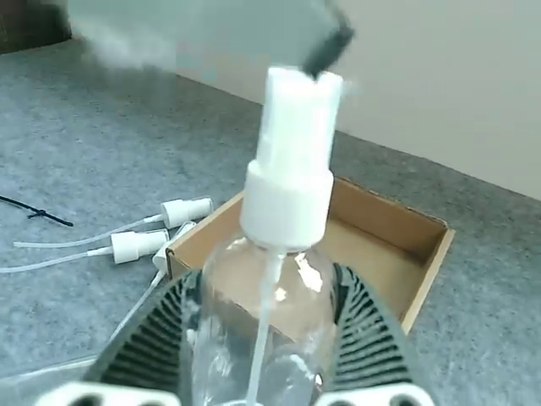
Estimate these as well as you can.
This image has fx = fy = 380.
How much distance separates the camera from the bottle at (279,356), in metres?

0.109

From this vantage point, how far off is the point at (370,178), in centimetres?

41.3

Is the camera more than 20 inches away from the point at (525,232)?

no

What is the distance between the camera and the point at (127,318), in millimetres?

255

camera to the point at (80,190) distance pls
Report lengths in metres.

0.352

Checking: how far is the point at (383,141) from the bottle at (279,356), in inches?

15.8

